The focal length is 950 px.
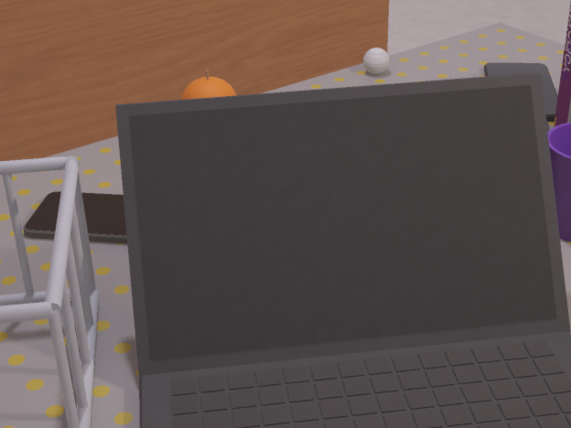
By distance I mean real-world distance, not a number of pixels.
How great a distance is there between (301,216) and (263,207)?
2.7 centimetres

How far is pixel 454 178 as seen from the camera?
26.68 inches

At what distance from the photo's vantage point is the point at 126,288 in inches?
29.78

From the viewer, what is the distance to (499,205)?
2.229 feet

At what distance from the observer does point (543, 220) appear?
68.1cm

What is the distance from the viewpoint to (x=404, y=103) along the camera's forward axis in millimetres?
679

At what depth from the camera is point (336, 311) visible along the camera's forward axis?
0.66 meters

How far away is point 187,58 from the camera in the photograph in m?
1.30

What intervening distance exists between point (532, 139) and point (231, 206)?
22.3 cm

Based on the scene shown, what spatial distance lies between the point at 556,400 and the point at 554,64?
25.03 inches

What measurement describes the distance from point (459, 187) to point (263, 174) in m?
0.14

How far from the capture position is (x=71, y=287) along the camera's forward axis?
0.62 metres

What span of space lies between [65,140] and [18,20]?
17.3 cm

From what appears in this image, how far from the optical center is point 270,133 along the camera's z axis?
66.7 cm

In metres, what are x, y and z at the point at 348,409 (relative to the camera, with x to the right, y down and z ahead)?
(0.041, 0.126, 0.610)

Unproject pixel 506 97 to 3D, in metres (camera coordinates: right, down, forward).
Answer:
(0.160, -0.084, 0.687)

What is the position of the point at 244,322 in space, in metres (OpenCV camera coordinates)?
(-0.028, 0.075, 0.654)
